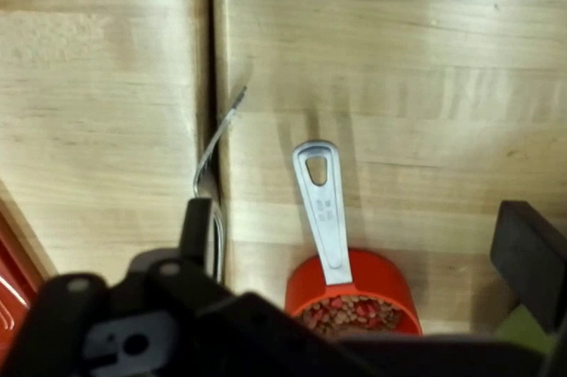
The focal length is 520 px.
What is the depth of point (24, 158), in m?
0.26
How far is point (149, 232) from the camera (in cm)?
28.5
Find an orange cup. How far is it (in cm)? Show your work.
Position in the image: (378, 281)
Edges: (289, 277), (411, 296)
Size in the image = √((411 − 289)² + (296 − 277)²) = 123 px
True size ≈ 6.5 cm
Depth = focal length × true size / size in the image = 520 × 6.5 / 123 = 27.5 cm
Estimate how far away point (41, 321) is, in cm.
9.6
